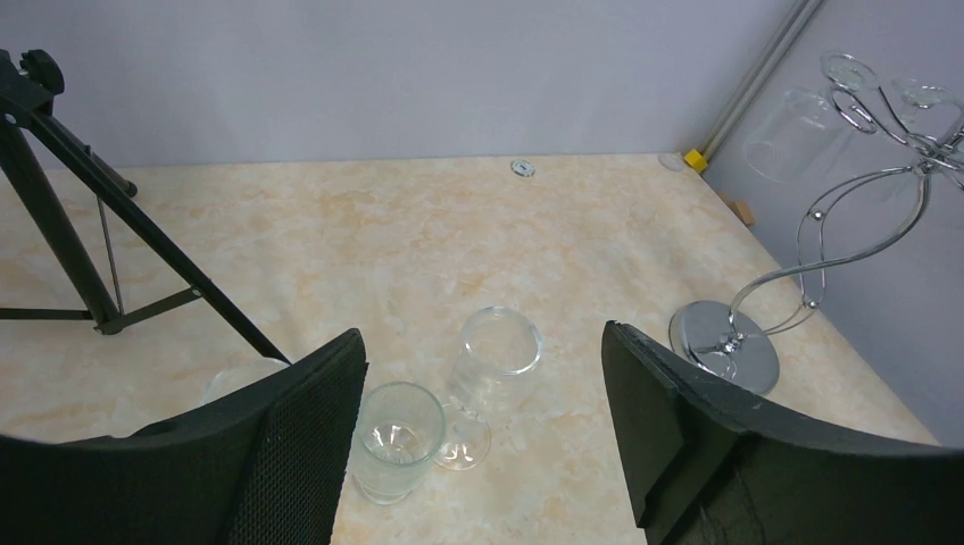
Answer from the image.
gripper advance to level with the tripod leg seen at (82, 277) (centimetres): 16.8
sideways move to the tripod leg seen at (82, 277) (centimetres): 32.9 left
